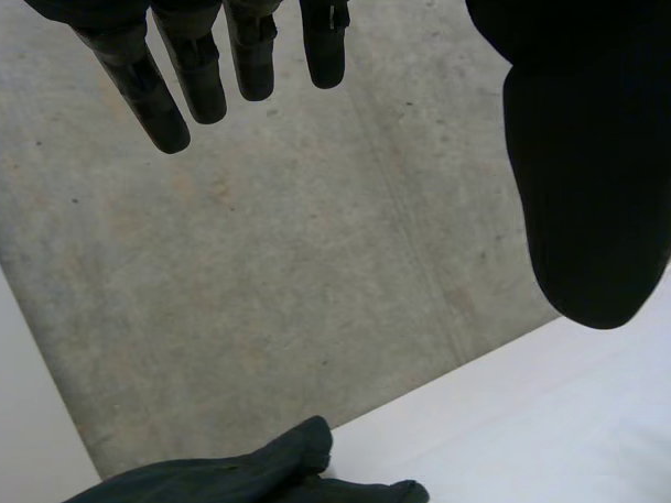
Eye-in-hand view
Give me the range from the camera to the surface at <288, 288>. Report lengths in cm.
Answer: Looks like 66.3 centimetres.
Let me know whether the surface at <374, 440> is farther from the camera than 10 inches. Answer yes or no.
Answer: Yes
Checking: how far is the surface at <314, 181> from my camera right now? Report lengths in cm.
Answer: About 66.7 centimetres from the camera.
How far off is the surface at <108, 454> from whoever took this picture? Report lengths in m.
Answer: 0.628 metres.
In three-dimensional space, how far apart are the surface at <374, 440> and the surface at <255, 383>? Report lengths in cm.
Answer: About 19.7 centimetres.
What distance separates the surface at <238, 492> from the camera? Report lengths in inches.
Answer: Somewhere near 15.1 inches.
